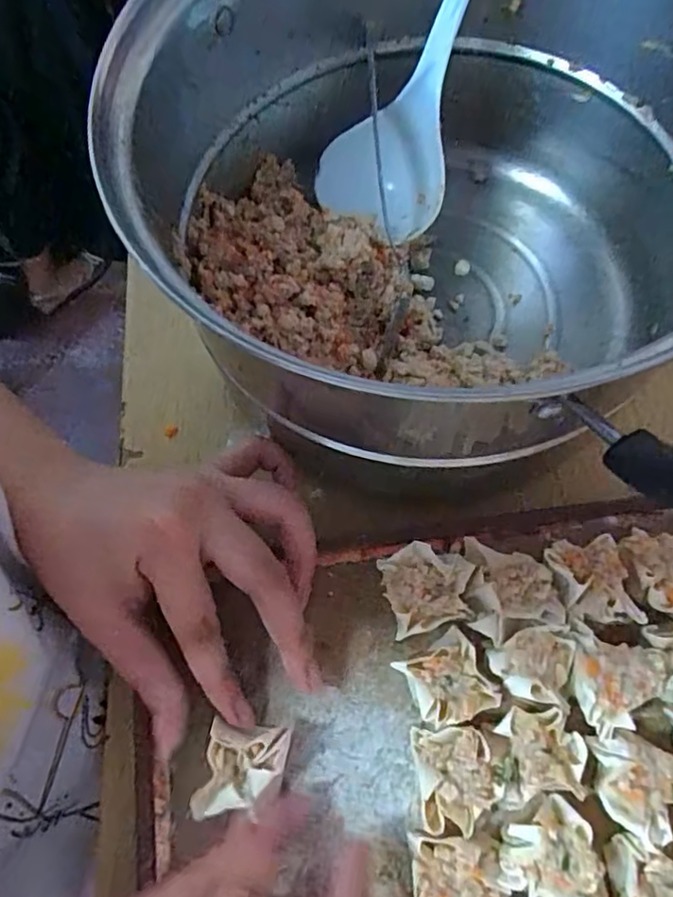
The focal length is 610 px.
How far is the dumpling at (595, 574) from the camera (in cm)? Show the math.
Edges: (544, 551), (646, 622)
Physical size ≈ 5.4 cm
Size in pixels = √((646 − 544)² + (622 − 551)²) = 124 px
Depth = focal length × physical size / size in pixels = 610 × 5.4 / 124 = 26.6 cm
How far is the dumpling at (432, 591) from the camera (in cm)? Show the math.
Edges: (417, 541), (417, 636)
Physical size ≈ 4.2 cm
Size in pixels = 636 − 541 = 95 px
Depth = focal length × physical size / size in pixels = 610 × 4.2 / 95 = 27.0 cm
